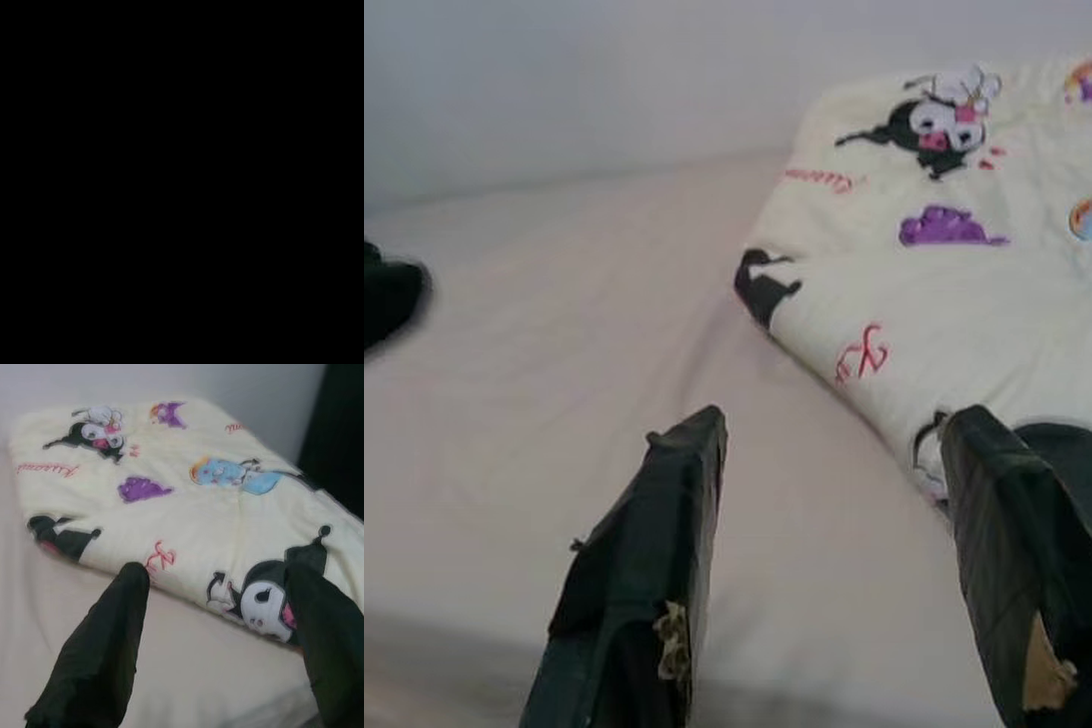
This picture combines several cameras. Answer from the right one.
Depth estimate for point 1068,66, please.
81.2 centimetres
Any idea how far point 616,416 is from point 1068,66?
76.2 centimetres
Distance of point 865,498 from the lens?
49.0 centimetres
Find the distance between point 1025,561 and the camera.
6.8 centimetres
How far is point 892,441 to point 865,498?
5.7 centimetres
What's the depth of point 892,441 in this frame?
46.6 centimetres
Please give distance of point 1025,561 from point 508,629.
55.6 centimetres
